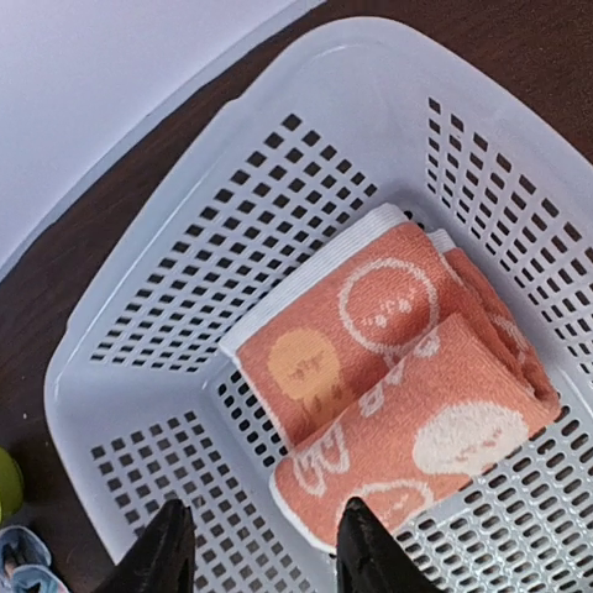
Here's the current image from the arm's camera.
If a marble started at the basket seen at (164, 247) and rolled straight toward the right edge of the photo, would it cross the photo's centre line?
A) yes
B) no
-> A
If a hook dragged the basket seen at (164, 247) horizontally until it lined up with the picture's centre, would it move left or right?
A) left
B) right
-> B
